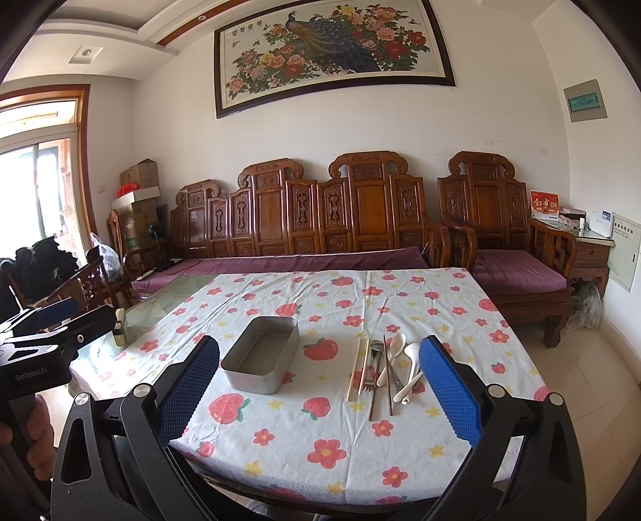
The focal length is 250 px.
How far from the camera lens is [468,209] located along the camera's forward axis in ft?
4.430

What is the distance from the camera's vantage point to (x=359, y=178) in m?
1.516

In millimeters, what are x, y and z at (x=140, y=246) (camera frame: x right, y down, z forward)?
(-1533, -208, 1710)

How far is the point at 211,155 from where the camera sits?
5.708ft

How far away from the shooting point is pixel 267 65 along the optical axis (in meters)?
1.362

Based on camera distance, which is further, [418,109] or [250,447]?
[418,109]

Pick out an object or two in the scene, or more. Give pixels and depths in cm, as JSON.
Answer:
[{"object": "flowered tablecloth", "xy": [304, 424], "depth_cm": 35.9}, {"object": "small wooden block", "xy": [119, 327], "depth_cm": 58.4}, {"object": "empty grey metal tin", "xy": [261, 354], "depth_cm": 54.8}]

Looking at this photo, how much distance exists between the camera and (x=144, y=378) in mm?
460

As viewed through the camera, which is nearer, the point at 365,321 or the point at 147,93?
the point at 365,321

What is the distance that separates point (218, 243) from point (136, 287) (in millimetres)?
763

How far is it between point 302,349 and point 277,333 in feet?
0.315

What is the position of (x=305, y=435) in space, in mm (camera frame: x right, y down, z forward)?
(-22, 269, 338)

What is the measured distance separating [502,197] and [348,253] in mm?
1140

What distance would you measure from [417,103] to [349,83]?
1.565ft

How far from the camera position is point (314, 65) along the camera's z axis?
4.288 ft

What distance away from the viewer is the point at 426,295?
28.40 inches

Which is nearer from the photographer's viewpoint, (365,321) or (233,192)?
(365,321)

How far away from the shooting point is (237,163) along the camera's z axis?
1.719m
